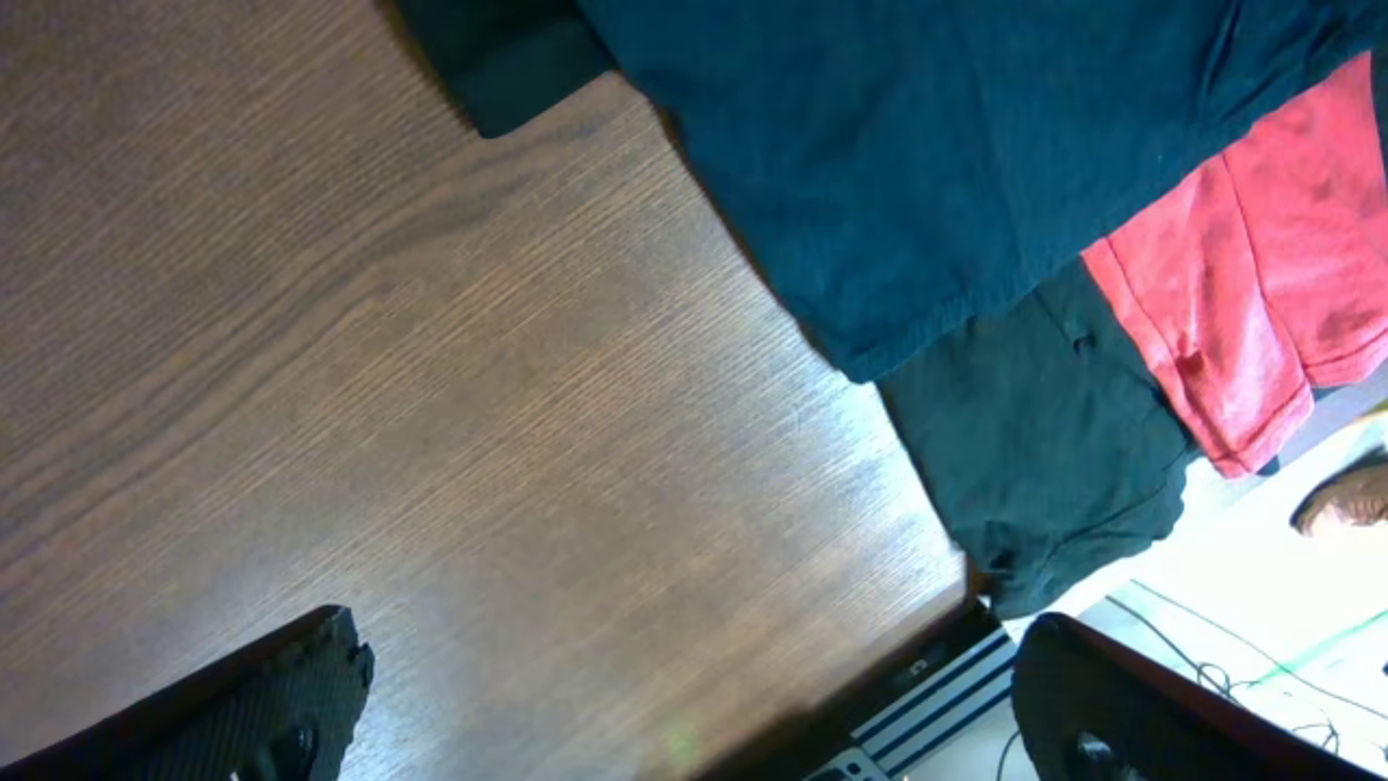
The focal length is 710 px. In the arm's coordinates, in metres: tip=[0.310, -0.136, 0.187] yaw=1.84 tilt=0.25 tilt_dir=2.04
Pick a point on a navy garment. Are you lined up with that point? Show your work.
Navy garment: pixel (927, 139)
Where the gripper would land: (568, 294)
Error right in the picture ≈ 0.133 m
Error up in the picture ≈ 0.058 m
Picture right, in the arm's axes = (cos(yaw), sin(yaw)) = (cos(1.84), sin(1.84)) = (-0.266, 0.964)
Picture up, in the arm's axes = (-sin(yaw), cos(yaw)) = (-0.964, -0.266)
Move = error right × picture right + error up × picture up = 0.133 × (-0.266, 0.964) + 0.058 × (-0.964, -0.266) = (-0.091, 0.113) m
Goal = tip + move = (0.310, -0.136) + (-0.091, 0.113) = (0.219, -0.023) m
Distance to move = √((-0.091)² + 0.113²) = 0.145 m
Lined up (within 0.02 m)? 0.145 ≥ 0.02, so no
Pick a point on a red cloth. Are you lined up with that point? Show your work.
Red cloth: pixel (1241, 272)
Where the gripper would land: (568, 294)
Error right in the picture ≈ 0.300 m
Error up in the picture ≈ 0.000 m
Picture right, in the arm's axes = (cos(yaw), sin(yaw)) = (cos(1.84), sin(1.84)) = (-0.266, 0.964)
Picture up, in the arm's axes = (-sin(yaw), cos(yaw)) = (-0.964, -0.266)
Move = error right × picture right + error up × picture up = 0.300 × (-0.266, 0.964) + 0.000 × (-0.964, -0.266) = (-0.080, 0.289) m
Goal = tip + move = (0.310, -0.136) + (-0.080, 0.289) = (0.230, 0.153) m
Distance to move = √((-0.080)² + 0.289²) = 0.300 m
Lined up (within 0.02 m)? 0.300 ≥ 0.02, so no
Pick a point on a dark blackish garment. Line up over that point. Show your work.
Dark blackish garment: pixel (1048, 443)
Where the gripper would land: (568, 294)
Error right in the picture ≈ 0.225 m
Error up in the picture ≈ -0.083 m
Picture right, in the arm's axes = (cos(yaw), sin(yaw)) = (cos(1.84), sin(1.84)) = (-0.266, 0.964)
Picture up, in the arm's axes = (-sin(yaw), cos(yaw)) = (-0.964, -0.266)
Move = error right × picture right + error up × picture up = 0.225 × (-0.266, 0.964) + (-0.083) × (-0.964, -0.266) = (0.020, 0.239) m
Goal = tip + move = (0.310, -0.136) + (0.020, 0.239) = (0.330, 0.103) m
Distance to move = √(0.020² + 0.239²) = 0.240 m
Lined up to begin with (within 0.02 m)? 0.240 ≥ 0.02, so no
